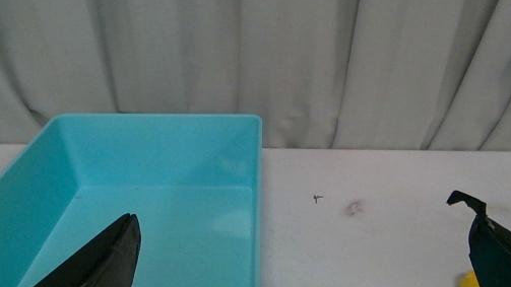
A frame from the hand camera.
How far is the teal bin at pixel 240,127 laterally from where the fingertips are?
=> Left 3.1 centimetres
Estimate how much forward motion is left before the fingertips draw even with the teal bin at pixel 240,127.
=> 33.7 centimetres
